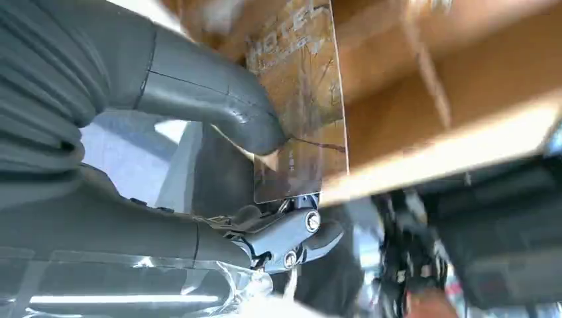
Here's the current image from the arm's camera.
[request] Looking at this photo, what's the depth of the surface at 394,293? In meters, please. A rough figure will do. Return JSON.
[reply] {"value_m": 1.8}
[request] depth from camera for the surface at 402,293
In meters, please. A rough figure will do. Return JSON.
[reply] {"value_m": 1.7}
